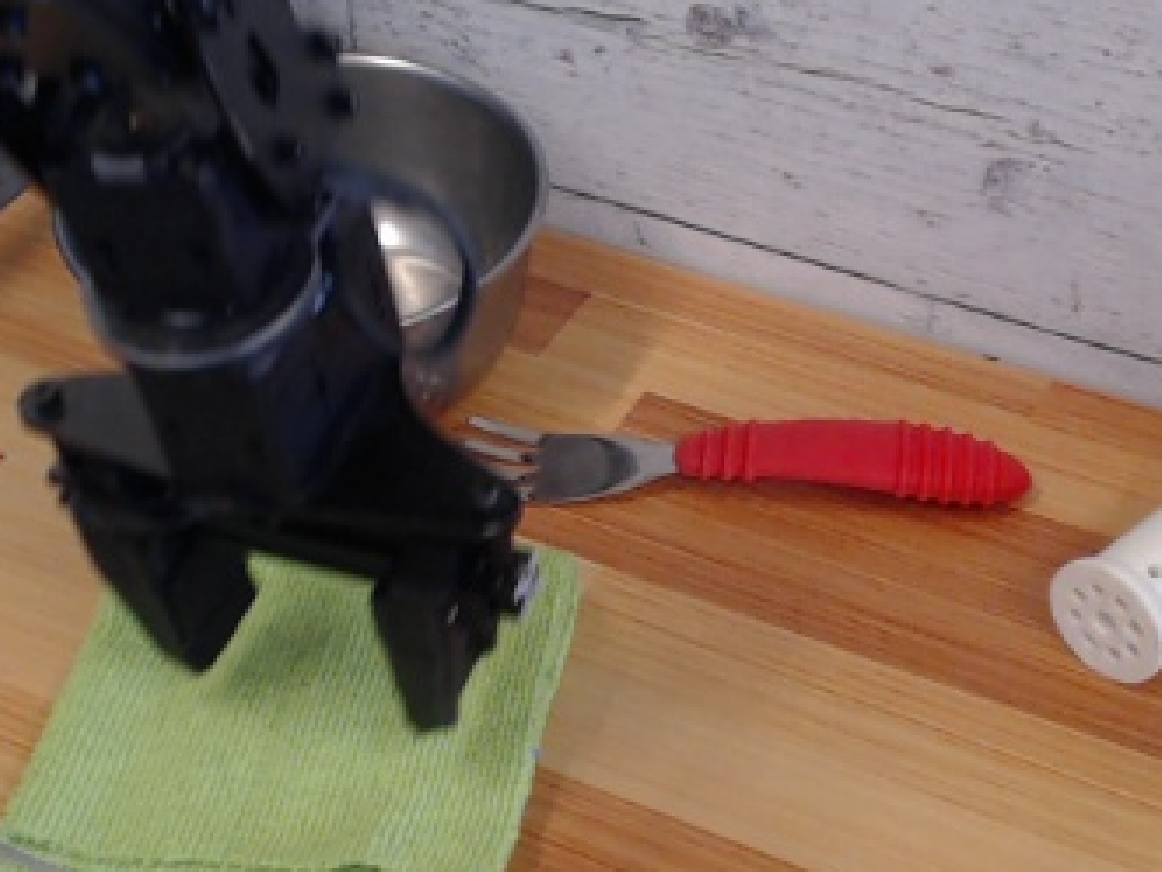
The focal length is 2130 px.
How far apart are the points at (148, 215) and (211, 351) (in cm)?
2.5
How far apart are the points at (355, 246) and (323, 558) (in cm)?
6.2
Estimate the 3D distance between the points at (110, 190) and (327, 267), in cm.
5.0
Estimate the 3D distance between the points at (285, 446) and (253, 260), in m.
0.04
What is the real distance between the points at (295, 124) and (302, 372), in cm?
4.9
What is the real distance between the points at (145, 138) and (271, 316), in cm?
3.6
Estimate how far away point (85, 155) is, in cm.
32.9
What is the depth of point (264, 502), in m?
0.39
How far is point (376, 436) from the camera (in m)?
0.40
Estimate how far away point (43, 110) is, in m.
0.34
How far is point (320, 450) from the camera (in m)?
0.39
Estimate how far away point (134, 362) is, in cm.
35.3
